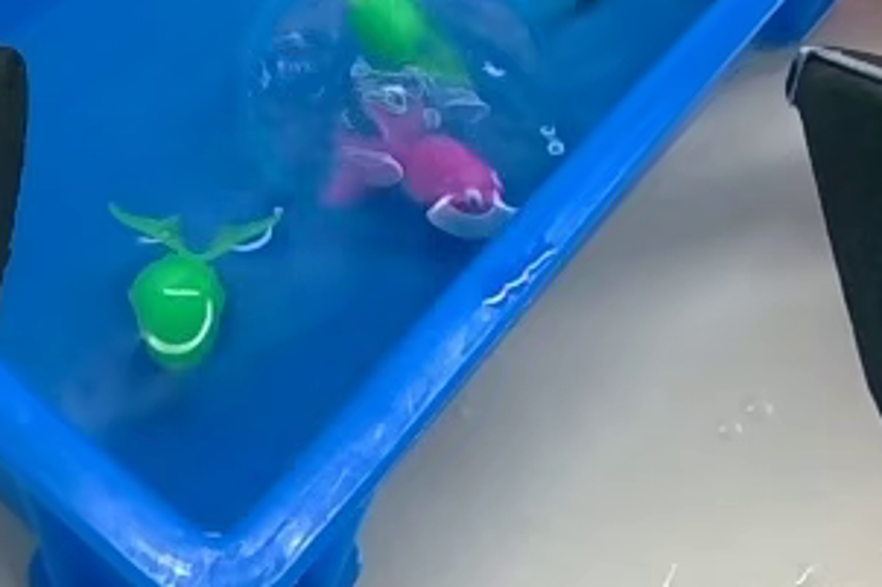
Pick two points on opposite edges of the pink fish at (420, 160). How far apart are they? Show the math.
Physical size ≈ 3.8 cm
Opposite edges: (336, 140), (501, 180)
Apparent size = √((501 − 336)² + (180 − 140)²) = 170 px
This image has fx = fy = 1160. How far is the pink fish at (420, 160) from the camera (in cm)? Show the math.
Distance = focal length × physical size ÷ apparent size = 1160 × 3.8 ÷ 170 = 25.9 cm
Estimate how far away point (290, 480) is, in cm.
15.8
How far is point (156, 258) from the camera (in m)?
0.24
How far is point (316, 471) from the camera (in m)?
0.16
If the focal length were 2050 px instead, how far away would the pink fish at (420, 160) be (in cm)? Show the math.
Distance = focal length × physical size ÷ apparent size = 2050 × 3.8 ÷ 170 = 45.8 cm
